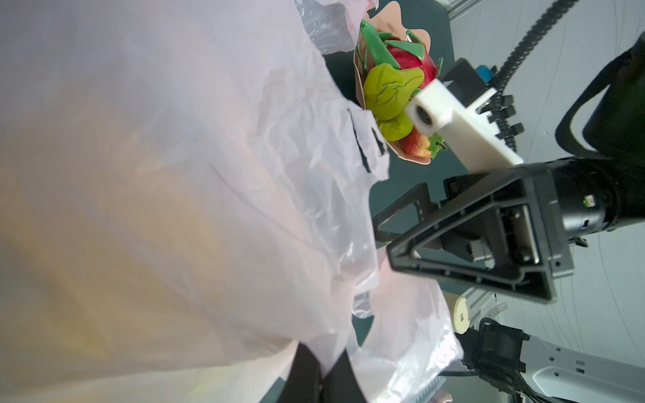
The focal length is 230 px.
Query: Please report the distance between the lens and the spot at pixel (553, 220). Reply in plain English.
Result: Seen from the camera, the spot at pixel (553, 220) lies at a depth of 4.9 in.
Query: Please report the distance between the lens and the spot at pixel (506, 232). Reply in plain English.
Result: Seen from the camera, the spot at pixel (506, 232) lies at a depth of 5.4 in.
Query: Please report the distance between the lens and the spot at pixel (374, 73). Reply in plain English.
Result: Seen from the camera, the spot at pixel (374, 73) lies at a depth of 12.5 in.
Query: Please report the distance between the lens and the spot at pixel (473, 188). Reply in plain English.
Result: Seen from the camera, the spot at pixel (473, 188) lies at a depth of 5.6 in.
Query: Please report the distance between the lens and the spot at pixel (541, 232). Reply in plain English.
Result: Seen from the camera, the spot at pixel (541, 232) lies at a depth of 4.8 in.
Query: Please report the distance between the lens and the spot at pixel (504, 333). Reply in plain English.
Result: Seen from the camera, the spot at pixel (504, 333) lies at a depth of 15.4 in.
